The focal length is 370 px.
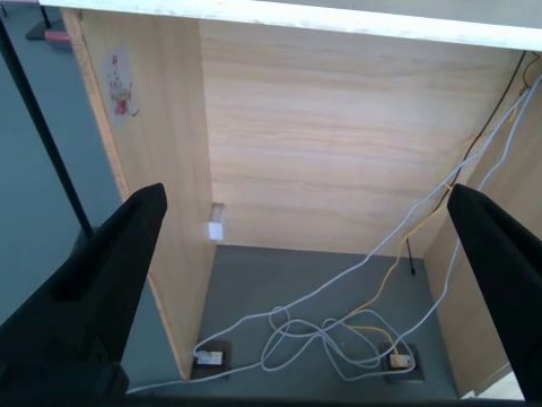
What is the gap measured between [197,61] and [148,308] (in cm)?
73.5

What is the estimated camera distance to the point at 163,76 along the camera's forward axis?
589 mm

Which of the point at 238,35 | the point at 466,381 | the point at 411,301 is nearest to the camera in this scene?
the point at 238,35

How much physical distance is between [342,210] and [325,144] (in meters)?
0.264

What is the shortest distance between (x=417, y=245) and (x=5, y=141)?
162.2cm

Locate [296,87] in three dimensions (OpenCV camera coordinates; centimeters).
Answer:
(6.2, -26.7, 89.1)

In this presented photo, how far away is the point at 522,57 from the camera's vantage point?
81.0cm

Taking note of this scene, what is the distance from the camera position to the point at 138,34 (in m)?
0.477

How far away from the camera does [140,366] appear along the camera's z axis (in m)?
1.039

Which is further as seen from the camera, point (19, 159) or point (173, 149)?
point (19, 159)

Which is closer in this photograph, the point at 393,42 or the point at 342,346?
the point at 393,42

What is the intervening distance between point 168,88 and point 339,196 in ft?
2.157

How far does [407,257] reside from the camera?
1312 mm

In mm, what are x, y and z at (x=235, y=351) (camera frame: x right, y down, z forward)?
(-100, 428, 1091)

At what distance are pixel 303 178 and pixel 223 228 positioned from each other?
0.285 meters

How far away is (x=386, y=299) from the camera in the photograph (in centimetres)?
120.9

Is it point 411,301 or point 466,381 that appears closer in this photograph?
point 466,381

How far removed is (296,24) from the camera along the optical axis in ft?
1.034

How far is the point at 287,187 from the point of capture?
3.675 feet

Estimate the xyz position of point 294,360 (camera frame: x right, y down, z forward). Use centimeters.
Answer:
(6.9, 45.2, 107.9)

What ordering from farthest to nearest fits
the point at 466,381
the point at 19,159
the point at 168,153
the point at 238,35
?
the point at 19,159 → the point at 466,381 → the point at 238,35 → the point at 168,153

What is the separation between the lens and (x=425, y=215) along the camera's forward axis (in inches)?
45.87

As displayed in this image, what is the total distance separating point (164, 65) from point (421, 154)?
71.0 cm
